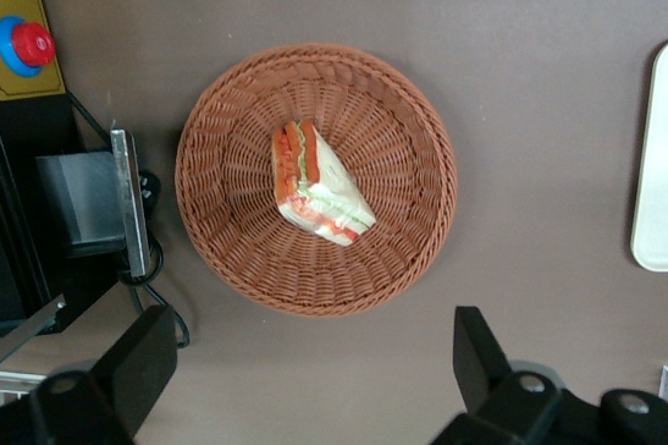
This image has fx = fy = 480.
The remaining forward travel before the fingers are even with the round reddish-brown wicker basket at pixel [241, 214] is 376 mm.
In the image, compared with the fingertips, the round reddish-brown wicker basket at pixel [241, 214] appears higher.
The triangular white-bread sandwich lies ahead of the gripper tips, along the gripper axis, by 248 mm.
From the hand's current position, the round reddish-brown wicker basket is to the left.
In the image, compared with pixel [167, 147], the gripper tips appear lower.
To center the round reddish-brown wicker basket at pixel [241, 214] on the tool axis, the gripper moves 115 mm to the left and 73 mm down.
